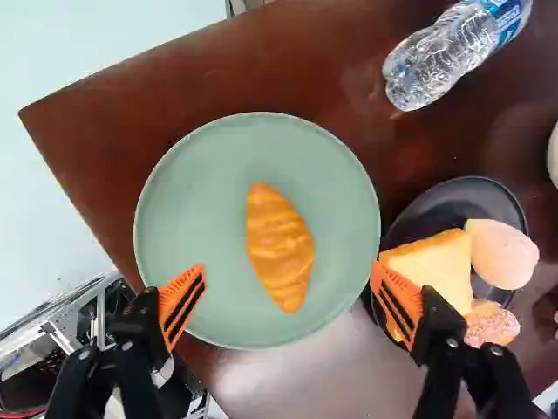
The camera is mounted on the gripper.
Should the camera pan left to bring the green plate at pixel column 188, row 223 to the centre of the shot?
yes
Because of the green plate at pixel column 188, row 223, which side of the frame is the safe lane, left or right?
right
